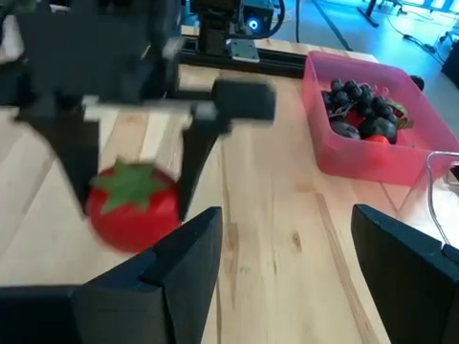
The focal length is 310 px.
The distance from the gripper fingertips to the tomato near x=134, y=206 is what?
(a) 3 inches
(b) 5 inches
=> b
